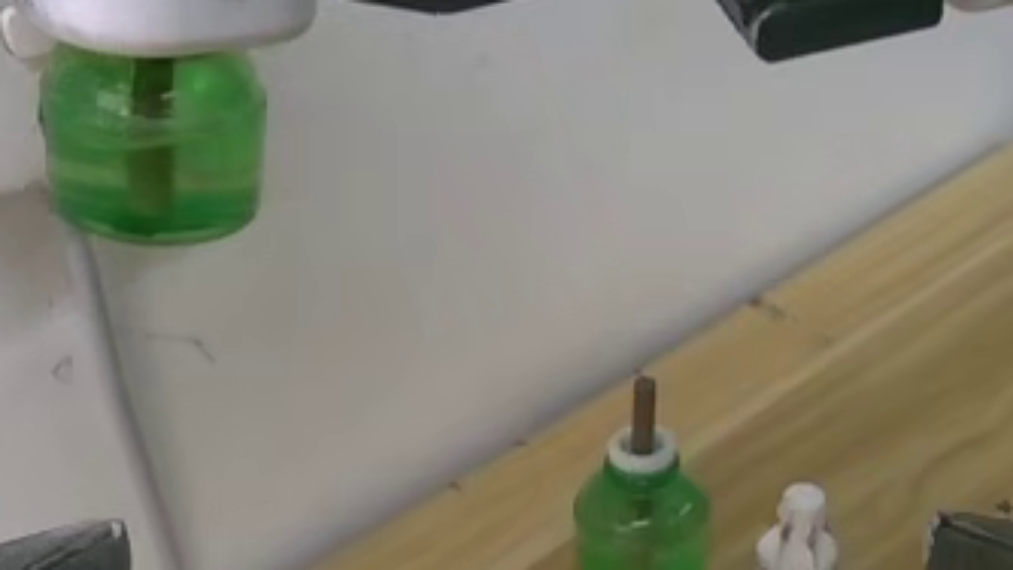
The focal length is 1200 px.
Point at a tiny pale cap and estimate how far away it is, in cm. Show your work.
Location: (796, 562)
Edges: (756, 548), (838, 548)
Span in the image = 838 - 756 = 82 px
Real span ≈ 2.6 cm
Depth = focal length * real span / span in the image = 1200 * 2.6 / 82 = 38.0 cm
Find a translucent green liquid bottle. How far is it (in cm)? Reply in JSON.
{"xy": [153, 134], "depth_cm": 20.7}
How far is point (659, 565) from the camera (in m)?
0.39
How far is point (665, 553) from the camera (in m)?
0.39
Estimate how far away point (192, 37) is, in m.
0.19
